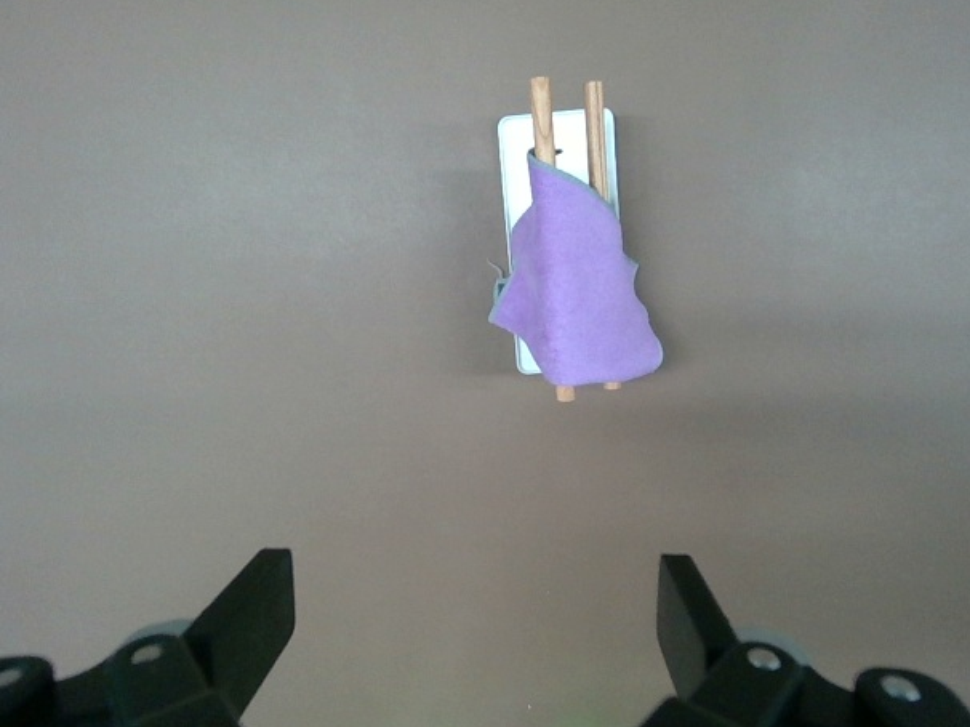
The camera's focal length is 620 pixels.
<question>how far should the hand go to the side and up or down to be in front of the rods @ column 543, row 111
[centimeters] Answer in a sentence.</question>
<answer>Aligning the claw with the rods @ column 543, row 111 in the end effector's frame takes 2.9 centimeters to the right and 21.1 centimeters up.</answer>
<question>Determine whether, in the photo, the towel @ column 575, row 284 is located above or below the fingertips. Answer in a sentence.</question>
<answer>In the photo, the towel @ column 575, row 284 is above the fingertips.</answer>
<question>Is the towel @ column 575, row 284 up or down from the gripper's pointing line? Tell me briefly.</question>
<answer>Go up.</answer>
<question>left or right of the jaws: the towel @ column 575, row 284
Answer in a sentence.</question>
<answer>The side of the gripper that the towel @ column 575, row 284 is on is the right.</answer>
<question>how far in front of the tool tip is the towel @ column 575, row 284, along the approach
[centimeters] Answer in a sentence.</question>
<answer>The approach depth from the fingertips to the towel @ column 575, row 284 is about 30.7 centimeters.</answer>
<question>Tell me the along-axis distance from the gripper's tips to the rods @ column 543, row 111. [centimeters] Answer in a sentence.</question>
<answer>The along-axis distance from the fingertips to the rods @ column 543, row 111 works out to 29.9 centimeters.</answer>
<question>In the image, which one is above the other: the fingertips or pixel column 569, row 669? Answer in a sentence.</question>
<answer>The fingertips appear above pixel column 569, row 669 in the image.</answer>
